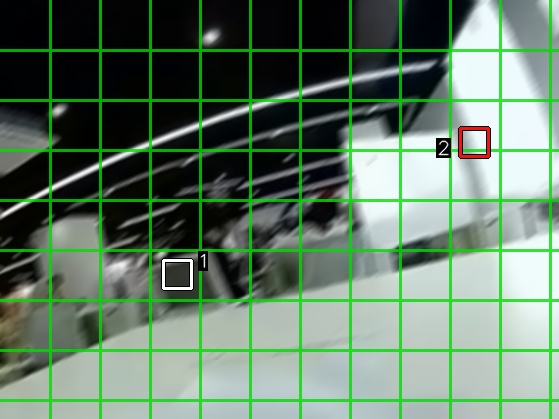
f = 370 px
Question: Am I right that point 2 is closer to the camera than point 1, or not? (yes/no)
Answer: no

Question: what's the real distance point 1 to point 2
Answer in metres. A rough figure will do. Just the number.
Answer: 3.9

